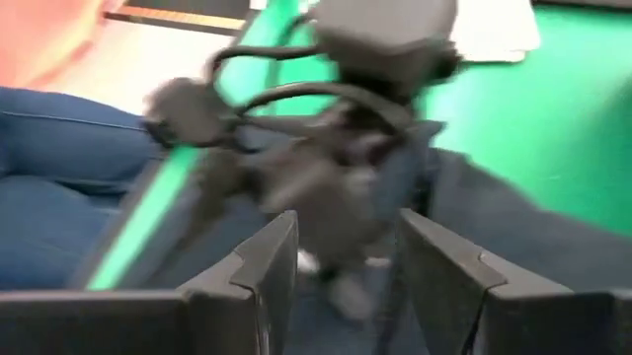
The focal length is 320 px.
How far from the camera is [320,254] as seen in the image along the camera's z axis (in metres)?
0.194

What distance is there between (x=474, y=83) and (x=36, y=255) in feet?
2.505

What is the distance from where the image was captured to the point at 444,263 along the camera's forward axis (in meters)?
0.074

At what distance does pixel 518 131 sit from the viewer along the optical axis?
416mm

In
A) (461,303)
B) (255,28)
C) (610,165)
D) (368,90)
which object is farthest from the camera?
(255,28)

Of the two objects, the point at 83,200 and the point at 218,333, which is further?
the point at 83,200

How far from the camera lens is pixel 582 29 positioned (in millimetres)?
517

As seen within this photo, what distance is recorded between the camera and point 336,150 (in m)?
0.185

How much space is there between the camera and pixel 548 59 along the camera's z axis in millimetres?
484

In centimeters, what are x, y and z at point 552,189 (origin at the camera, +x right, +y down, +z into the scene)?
(27.8, 1.3, 37.0)

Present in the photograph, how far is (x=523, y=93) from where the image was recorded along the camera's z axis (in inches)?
17.74

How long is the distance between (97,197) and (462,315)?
765 millimetres

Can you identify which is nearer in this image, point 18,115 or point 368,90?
point 368,90

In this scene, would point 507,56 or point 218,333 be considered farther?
point 507,56

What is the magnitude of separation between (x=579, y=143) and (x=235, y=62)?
50.1 centimetres

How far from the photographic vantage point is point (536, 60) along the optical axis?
0.483 meters

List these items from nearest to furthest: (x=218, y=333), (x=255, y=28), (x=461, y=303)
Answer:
(x=218, y=333) < (x=461, y=303) < (x=255, y=28)

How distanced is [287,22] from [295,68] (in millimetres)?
128

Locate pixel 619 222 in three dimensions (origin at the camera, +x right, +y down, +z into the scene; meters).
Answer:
(0.333, 0.048, 0.346)

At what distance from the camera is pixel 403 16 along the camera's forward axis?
0.469 ft

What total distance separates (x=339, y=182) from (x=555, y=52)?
0.517 meters

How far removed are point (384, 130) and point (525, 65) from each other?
16.88 inches

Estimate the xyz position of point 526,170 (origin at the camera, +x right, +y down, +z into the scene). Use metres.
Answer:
(0.258, -0.010, 0.386)
